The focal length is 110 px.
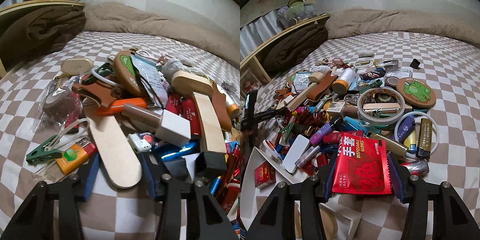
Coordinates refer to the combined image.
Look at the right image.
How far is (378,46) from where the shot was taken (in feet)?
1.656

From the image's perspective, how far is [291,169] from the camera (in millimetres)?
187

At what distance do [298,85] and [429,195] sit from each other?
0.464 m

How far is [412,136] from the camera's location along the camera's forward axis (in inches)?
7.01

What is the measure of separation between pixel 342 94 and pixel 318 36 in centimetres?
84.6

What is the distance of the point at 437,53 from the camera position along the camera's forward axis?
0.363 meters

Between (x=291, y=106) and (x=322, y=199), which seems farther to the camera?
(x=291, y=106)

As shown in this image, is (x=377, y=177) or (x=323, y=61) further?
(x=323, y=61)

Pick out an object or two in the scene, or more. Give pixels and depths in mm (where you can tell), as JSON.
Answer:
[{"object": "beige blanket", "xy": [399, 20]}, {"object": "tape roll", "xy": [381, 107], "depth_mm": 214}, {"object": "green animal", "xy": [416, 92], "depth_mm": 219}, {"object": "red box", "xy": [264, 174]}, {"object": "white tray", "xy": [252, 166]}]

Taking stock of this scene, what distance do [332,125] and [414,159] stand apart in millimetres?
167

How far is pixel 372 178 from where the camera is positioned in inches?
3.71

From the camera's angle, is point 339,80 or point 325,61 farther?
point 325,61

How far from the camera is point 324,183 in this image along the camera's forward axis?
72 millimetres

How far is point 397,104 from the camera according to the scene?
0.709 ft

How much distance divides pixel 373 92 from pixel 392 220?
9.15 inches

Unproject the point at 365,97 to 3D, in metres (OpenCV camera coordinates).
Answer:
(0.011, -0.044, 0.227)

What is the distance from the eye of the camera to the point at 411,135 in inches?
7.08

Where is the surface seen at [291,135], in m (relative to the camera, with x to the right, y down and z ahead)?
(-0.172, 0.037, 0.248)
